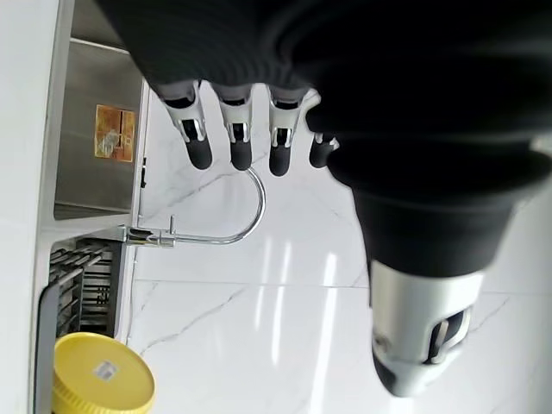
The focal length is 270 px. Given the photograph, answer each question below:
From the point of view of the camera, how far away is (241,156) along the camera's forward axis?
0.606 ft

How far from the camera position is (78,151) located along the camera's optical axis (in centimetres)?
55.6

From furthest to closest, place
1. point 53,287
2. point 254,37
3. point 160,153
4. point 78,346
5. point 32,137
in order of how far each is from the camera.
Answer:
point 160,153 → point 78,346 → point 53,287 → point 32,137 → point 254,37

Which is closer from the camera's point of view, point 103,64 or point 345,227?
point 103,64

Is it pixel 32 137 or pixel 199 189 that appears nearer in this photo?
pixel 32 137

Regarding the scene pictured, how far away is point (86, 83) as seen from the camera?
0.555 meters

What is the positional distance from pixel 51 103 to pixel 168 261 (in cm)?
54.2

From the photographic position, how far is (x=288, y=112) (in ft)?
0.454

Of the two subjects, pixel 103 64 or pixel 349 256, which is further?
pixel 349 256

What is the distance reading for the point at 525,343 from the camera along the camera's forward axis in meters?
1.041

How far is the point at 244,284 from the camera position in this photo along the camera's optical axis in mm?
793

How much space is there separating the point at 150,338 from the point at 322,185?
2.130 ft

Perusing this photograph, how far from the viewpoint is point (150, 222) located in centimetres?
71.1

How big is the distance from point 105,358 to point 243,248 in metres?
0.416

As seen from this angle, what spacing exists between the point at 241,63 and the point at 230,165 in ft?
2.327

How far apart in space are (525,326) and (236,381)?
1.095 m

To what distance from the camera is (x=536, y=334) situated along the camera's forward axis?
1052mm

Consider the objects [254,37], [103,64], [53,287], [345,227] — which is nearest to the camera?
[254,37]

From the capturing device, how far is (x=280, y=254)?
0.813 meters

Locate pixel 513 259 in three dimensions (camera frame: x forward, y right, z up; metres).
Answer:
(0.971, 0.840, -0.126)

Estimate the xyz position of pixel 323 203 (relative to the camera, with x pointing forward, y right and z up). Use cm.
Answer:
(83.0, 13.4, 6.2)

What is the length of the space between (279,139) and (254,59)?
93 mm

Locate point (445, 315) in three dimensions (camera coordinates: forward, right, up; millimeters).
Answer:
(64, 39, -22)
